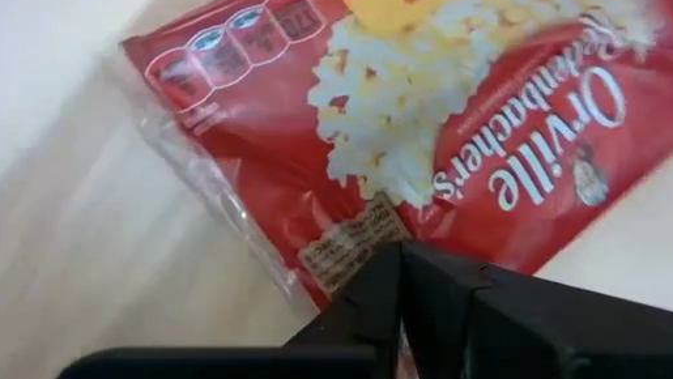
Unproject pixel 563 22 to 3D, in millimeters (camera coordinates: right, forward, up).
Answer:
(61, 110, 45)

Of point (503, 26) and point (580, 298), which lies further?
point (503, 26)

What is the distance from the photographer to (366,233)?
10.0 centimetres

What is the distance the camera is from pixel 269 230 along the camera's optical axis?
0.321 ft

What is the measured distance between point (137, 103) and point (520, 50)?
98 millimetres

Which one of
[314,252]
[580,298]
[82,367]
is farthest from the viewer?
[314,252]

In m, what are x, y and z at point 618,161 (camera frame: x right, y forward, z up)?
(0.078, 0.113, 0.008)

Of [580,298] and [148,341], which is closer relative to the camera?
[580,298]

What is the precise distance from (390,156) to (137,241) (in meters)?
0.064

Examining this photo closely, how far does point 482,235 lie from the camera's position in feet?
0.343

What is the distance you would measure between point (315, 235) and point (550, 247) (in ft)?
0.202

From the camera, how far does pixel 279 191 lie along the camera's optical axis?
0.325ft

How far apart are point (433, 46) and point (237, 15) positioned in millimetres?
49

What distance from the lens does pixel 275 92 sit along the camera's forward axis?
0.100 m

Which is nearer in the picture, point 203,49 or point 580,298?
point 580,298

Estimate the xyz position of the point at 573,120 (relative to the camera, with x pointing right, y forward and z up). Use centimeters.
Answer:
(6.4, 11.0, 1.8)

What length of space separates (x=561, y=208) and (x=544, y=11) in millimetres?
53

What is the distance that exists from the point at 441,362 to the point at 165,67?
0.086 metres

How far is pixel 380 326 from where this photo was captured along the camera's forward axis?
0.064 m

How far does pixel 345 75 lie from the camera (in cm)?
10.2

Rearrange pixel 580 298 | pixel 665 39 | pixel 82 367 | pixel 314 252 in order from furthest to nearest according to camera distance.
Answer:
pixel 665 39
pixel 314 252
pixel 580 298
pixel 82 367

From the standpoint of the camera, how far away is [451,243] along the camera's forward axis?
104mm

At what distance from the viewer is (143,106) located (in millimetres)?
106
